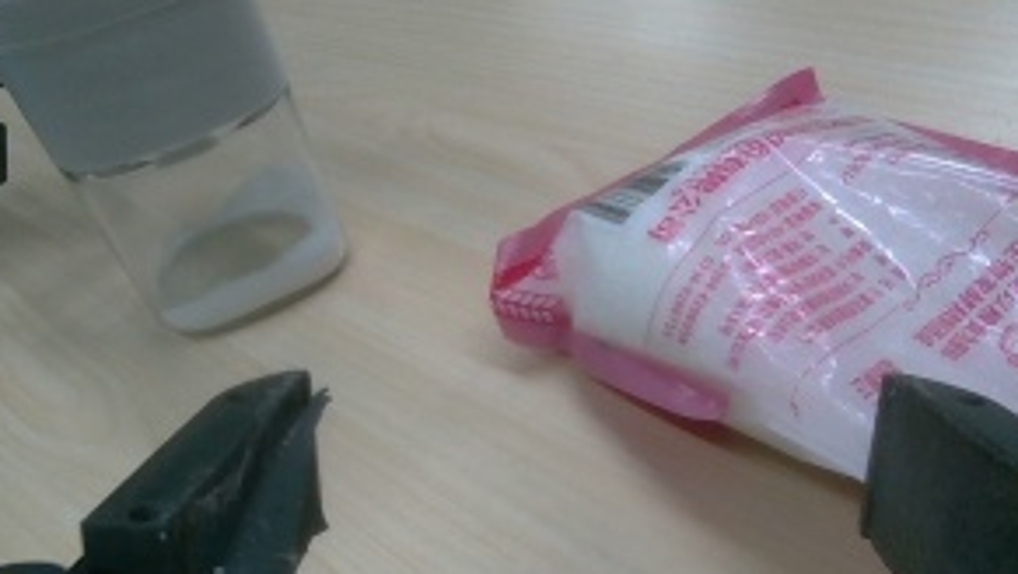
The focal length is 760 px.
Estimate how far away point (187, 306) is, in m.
0.263
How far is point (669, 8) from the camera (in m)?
0.401
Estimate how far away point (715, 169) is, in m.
0.198
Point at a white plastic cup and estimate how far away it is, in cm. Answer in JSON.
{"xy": [117, 22], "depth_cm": 20.6}
